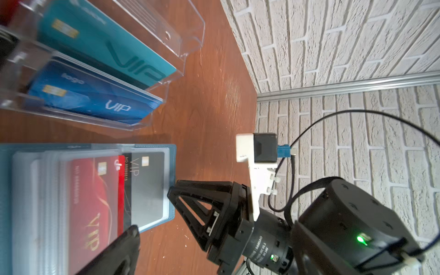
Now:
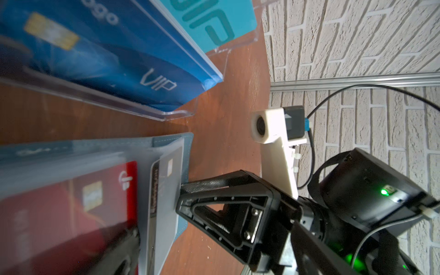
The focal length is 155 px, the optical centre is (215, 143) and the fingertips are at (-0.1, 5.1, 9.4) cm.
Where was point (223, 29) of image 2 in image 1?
[156, 73]
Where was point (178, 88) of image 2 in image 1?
[133, 108]
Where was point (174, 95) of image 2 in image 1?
[132, 113]
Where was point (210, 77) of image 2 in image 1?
[152, 101]
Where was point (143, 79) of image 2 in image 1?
[106, 106]
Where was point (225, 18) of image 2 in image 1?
[154, 68]
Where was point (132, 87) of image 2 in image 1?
[101, 110]
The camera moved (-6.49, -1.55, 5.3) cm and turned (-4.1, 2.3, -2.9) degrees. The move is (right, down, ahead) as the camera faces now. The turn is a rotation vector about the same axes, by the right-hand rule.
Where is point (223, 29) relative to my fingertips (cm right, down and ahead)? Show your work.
In image 1: (156, 73)
Lens distortion: small
With the camera's turn undone = (156, 73) rotated by (4.1, -2.3, 2.9) degrees = (151, 55)
Shift in x = 151 - 223 = -72 px
Pixels from centre = 151 - 215 = -64 px
Depth = (focal length * move right - pixels from centre * move ahead) / shift = (155 * (-6.49) - (-64) * 5.3) / (-72) = (-1005.95 - (-339.2)) / (-72) = -666.75 / (-72) = 9.3 cm
Right of the camera ~ 0.5 cm
Down from the camera ~ -6.4 cm
From the fingertips = (right, down, depth) - fingertips = (0.5, -6.4, 9.3) - (-0.1, 5.1, 9.4) = (0.6, -11.5, -0.1) cm
Would closing now pinch that exact spot? no
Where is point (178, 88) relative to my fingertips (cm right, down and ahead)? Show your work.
In image 1: (133, 108)
Lens distortion: small
With the camera's turn undone = (133, 108) rotated by (4.1, -2.3, 2.9) degrees = (125, 91)
Shift in x = 125 - 178 = -53 px
Pixels from centre = 125 - 215 = -90 px
Depth = (focal length * move right - pixels from centre * move ahead) / shift = (155 * (-6.49) - (-90) * 5.3) / (-53) = (-1005.95 - (-477)) / (-53) = -528.95 / (-53) = 10.0 cm
Right of the camera ~ -2.4 cm
Down from the camera ~ -3.4 cm
From the fingertips = (right, down, depth) - fingertips = (-2.4, -3.4, 10.0) - (-0.1, 5.1, 9.4) = (-2.3, -8.5, 0.6) cm
Would closing now pinch that exact spot? no
